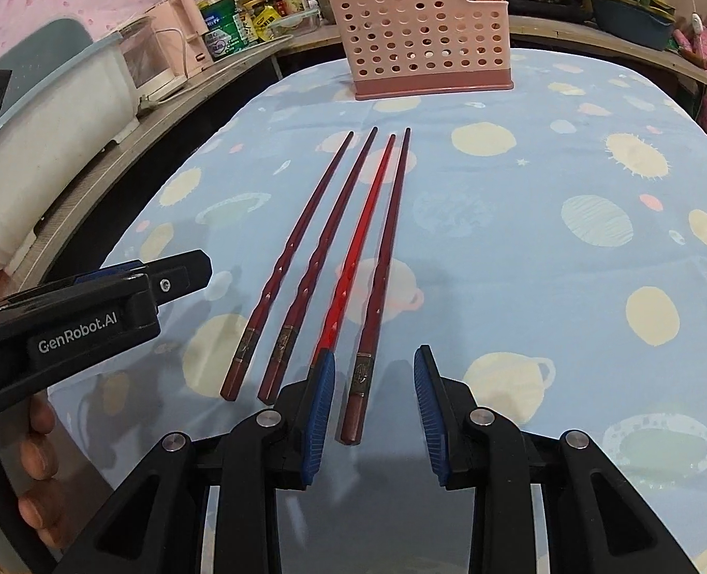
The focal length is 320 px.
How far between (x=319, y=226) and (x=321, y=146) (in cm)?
11.1

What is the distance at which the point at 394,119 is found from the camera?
10.57 inches

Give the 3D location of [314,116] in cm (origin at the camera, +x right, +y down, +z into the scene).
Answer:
(-4.7, -19.1, 32.4)

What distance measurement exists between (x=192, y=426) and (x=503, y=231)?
0.654 feet

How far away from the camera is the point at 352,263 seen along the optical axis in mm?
175

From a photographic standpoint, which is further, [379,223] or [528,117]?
[528,117]

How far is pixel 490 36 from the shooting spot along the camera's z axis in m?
0.23

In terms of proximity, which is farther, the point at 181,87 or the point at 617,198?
the point at 181,87

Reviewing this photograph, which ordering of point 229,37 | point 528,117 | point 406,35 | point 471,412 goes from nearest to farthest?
point 471,412 < point 528,117 < point 406,35 < point 229,37

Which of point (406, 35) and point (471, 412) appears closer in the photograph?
point (471, 412)

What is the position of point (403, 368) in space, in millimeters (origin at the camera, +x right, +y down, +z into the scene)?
(22, 35, 135)

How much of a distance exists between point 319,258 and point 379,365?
0.08 meters

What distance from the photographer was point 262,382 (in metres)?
0.15

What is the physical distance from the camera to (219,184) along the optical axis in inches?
11.21

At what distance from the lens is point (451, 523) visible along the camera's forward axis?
9.1 cm

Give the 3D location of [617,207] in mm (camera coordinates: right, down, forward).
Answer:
(166, -50, 147)

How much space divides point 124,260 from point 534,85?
18.89 inches

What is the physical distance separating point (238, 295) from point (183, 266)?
2.37 inches

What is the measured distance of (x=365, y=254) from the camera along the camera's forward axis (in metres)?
0.18

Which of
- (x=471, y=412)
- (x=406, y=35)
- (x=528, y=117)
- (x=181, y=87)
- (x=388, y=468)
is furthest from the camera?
(x=181, y=87)

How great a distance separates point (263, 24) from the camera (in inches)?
29.64

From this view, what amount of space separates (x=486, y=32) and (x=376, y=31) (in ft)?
0.38

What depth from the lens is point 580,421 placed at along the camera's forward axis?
0.10m
